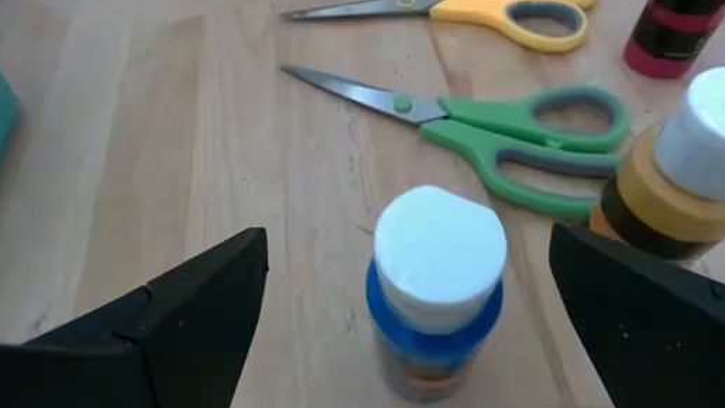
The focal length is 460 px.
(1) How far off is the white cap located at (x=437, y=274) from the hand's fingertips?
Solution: About 2.1 centimeters from the white cap located at (x=437, y=274).
